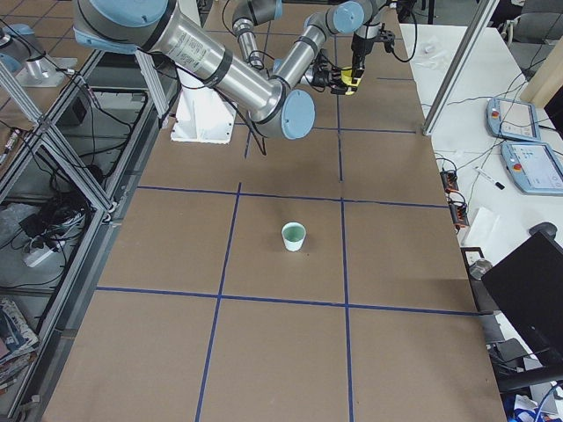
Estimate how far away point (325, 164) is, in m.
1.34
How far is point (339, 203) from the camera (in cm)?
122.9
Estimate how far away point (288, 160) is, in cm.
135.0
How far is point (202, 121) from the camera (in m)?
1.39
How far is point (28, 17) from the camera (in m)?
2.10
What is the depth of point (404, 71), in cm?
171.2
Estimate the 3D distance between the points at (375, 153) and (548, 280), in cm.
77.2
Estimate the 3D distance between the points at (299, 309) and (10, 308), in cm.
156.1
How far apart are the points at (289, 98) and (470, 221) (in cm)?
95.0
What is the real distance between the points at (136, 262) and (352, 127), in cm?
104.2
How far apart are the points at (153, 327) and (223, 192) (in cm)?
52.7
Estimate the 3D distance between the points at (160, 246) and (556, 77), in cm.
196.2
